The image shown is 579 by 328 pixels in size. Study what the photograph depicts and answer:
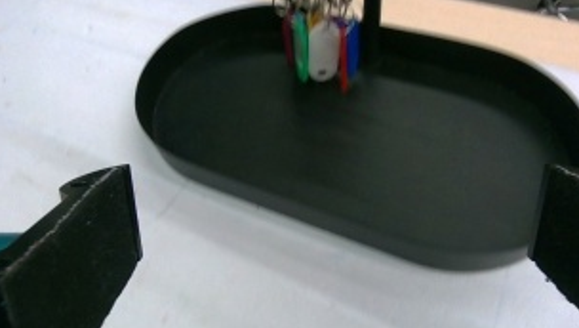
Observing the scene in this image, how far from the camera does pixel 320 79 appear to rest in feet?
1.016

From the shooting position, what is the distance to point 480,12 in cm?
37.2

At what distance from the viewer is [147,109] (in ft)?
1.015

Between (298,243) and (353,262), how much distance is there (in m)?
0.035

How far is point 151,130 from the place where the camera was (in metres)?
0.303

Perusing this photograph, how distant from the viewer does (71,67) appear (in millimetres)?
366

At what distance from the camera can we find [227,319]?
23.1 centimetres

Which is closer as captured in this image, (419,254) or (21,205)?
(419,254)

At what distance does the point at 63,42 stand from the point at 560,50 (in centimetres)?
43.9

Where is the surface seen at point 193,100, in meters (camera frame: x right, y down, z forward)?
(-0.075, -0.050, 0.324)

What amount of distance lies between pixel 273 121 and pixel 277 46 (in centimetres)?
7.8

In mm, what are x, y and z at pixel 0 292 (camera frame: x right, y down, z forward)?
(-38, 17, 54)

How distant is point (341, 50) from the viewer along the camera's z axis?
28.9 centimetres

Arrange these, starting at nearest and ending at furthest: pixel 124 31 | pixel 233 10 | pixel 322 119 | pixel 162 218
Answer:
pixel 162 218 → pixel 322 119 → pixel 233 10 → pixel 124 31

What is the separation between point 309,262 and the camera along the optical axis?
243 millimetres

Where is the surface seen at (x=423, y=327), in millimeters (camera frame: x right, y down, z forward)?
(71, 86, 217)

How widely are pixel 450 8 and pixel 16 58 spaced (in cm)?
40.6

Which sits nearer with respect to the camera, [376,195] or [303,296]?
[303,296]

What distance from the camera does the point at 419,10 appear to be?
0.382 metres

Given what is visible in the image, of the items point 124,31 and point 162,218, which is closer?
point 162,218

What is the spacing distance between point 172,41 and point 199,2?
9.2 cm

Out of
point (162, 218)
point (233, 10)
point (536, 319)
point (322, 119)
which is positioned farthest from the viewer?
point (233, 10)

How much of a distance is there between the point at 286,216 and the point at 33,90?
0.848 feet
